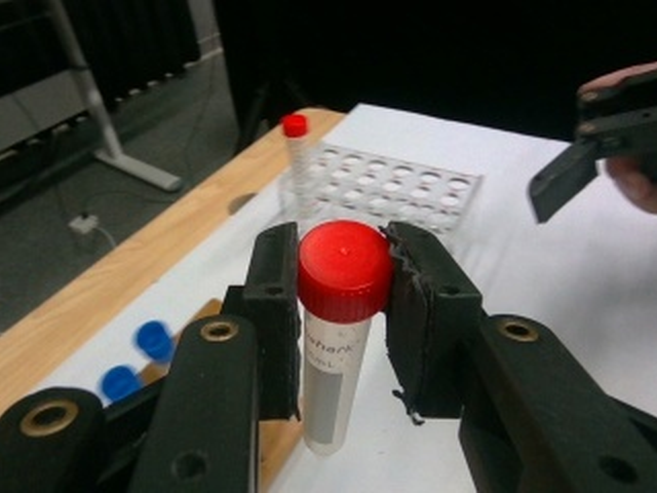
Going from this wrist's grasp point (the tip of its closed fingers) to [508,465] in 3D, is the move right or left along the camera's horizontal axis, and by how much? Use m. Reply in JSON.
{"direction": "right", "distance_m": 0.023}

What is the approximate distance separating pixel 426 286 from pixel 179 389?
0.04 meters

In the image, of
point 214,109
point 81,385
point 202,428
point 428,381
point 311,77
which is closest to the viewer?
point 202,428

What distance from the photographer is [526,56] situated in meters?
0.97

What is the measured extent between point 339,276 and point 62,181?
1.94m

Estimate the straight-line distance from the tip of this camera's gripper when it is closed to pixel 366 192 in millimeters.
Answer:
264

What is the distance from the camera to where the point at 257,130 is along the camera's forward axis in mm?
1593

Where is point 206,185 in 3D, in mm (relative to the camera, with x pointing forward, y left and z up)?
(549, 153, 76)

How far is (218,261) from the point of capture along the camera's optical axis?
0.42 meters

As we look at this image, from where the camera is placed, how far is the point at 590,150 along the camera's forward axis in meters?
0.23

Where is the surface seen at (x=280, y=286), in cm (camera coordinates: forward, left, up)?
(7.5, 0.8, -0.7)

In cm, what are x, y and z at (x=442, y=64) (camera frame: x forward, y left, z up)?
(111.5, -27.9, 44.8)

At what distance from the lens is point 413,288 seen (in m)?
0.08

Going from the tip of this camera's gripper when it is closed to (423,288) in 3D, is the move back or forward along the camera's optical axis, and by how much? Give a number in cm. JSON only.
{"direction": "back", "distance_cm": 4.0}

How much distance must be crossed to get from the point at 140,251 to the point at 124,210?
46.66 inches

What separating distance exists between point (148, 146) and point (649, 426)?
79.55 inches

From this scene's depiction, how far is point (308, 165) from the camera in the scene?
0.37 m

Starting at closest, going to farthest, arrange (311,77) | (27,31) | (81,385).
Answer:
(81,385)
(311,77)
(27,31)

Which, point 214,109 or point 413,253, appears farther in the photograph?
point 214,109

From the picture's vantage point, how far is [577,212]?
1.461ft

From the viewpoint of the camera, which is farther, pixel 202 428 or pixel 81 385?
pixel 81 385

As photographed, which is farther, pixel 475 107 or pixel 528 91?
pixel 475 107

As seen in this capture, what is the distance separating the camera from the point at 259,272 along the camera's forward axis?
0.08 meters

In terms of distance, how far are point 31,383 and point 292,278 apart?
0.37m

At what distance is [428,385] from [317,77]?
1522 mm

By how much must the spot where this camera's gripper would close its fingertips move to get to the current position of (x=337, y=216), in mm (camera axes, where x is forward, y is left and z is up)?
(259, -5, 32)

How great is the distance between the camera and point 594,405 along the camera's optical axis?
55 mm
